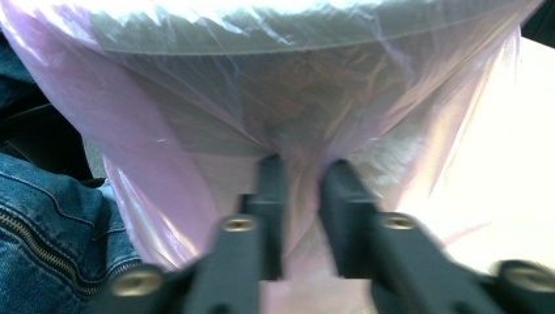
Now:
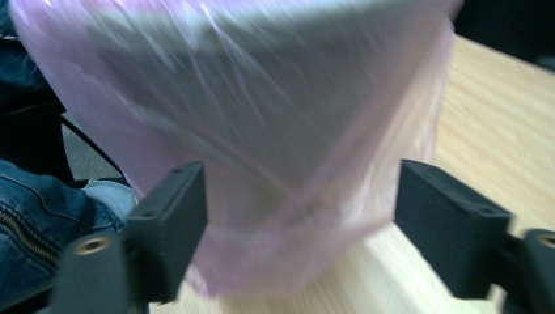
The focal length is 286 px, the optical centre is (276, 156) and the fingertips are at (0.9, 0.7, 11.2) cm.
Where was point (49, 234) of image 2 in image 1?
[62, 241]
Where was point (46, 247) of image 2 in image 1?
[59, 255]
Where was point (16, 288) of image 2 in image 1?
[26, 300]
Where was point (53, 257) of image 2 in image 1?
[66, 264]
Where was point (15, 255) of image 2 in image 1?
[25, 265]
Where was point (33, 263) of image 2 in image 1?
[45, 272]
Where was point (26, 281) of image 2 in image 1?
[37, 293]
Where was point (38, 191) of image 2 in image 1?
[52, 194]
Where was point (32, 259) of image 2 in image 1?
[43, 268]
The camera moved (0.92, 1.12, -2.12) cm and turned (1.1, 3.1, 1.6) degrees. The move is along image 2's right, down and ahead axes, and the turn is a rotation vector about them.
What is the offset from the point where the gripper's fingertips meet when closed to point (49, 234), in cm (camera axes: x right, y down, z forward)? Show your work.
Match in image 1: (62, 241)
Lens distortion: small
Corrected for the turn = (62, 241) rotated by (-1.1, -3.1, -1.6) degrees = (38, 257)
Disparity in y = 257 - 234 = 23 px
Pixels from centre = 257 - 156 = 101 px
Depth = (focal length · move down - pixels from centre · move ahead) / disparity = (286 · 1.12 - 101 · (-2.12)) / 23 = (320.32 - (-214.12)) / 23 = 534.44 / 23 = 23.2 cm
Right of the camera ≈ -18.7 cm
Down from the camera ≈ 6.4 cm
From the fingertips = (right, down, depth) - fingertips = (-18.7, 6.4, 23.2) - (0.9, 0.7, 11.2) = (-19.6, 5.7, 12.0) cm
If I closed now, would that point be between the fingertips? no
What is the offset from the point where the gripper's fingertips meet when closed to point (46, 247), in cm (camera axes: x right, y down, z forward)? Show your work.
Match in image 1: (59, 255)
Lens distortion: small
Corrected for the turn = (59, 255) rotated by (-1.1, -3.1, -1.6) degrees = (35, 272)
Disparity in y = 272 - 247 = 25 px
Pixels from centre = 272 - 156 = 116 px
Depth = (focal length · move down - pixels from centre · move ahead) / disparity = (286 · 1.12 - 116 · (-2.12)) / 25 = (320.32 - (-245.92)) / 25 = 566.24 / 25 = 22.6 cm
Right of the camera ≈ -18.4 cm
Down from the camera ≈ 7.3 cm
From the fingertips = (right, down, depth) - fingertips = (-18.4, 7.3, 22.6) - (0.9, 0.7, 11.2) = (-19.3, 6.6, 11.4) cm
If I closed now, would that point be between the fingertips? no
